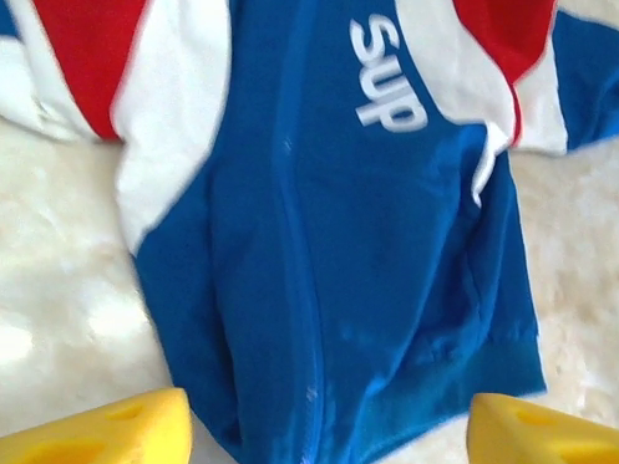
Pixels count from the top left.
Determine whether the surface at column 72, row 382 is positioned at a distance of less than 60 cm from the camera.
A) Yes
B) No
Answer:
A
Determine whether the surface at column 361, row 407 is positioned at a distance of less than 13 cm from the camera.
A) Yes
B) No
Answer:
B
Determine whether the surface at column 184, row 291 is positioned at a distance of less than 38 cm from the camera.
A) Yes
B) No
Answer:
A
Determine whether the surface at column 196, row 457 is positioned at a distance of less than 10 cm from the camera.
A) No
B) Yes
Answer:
A
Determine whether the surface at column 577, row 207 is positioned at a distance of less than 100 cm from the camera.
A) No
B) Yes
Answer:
B
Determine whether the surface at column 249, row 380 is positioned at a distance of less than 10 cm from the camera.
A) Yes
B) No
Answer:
B
